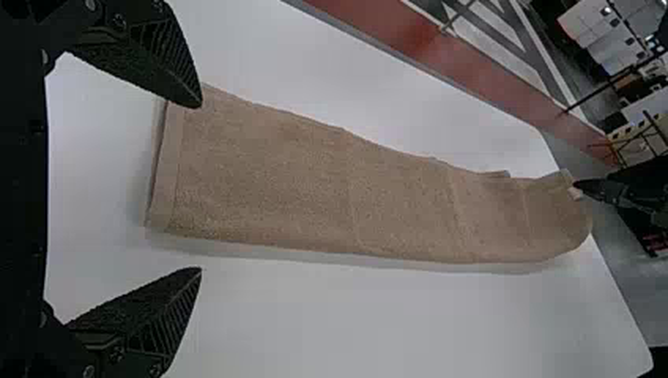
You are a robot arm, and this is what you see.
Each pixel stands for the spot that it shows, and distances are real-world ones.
distance from the spot at 467,37 to the spot at 577,129 is roughly 2.41 meters
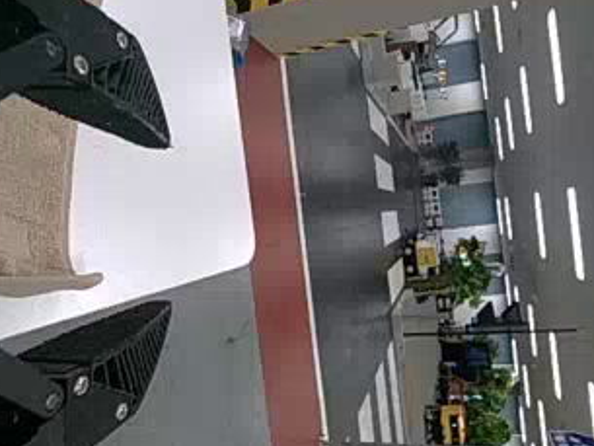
distance from the spot at 374,273 to the spot at 489,382 is roughly 5.95 meters
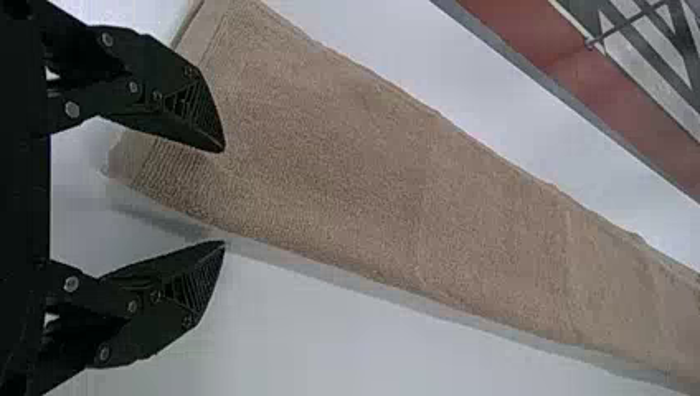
distance from the spot at 676,30 to the spot at 335,350 is roughly 6.74 meters
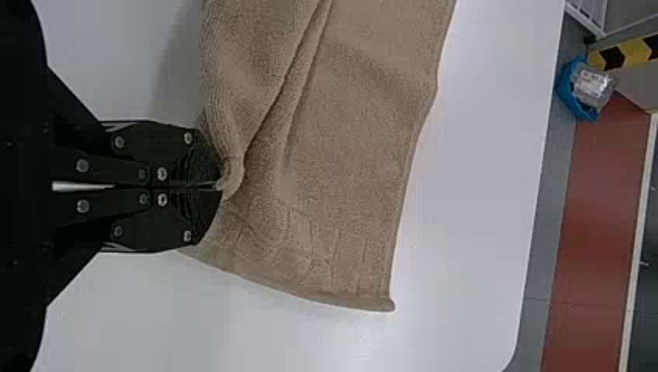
distance from the spot at 615,231 to the spot at 632,121 is roughly 0.74 meters
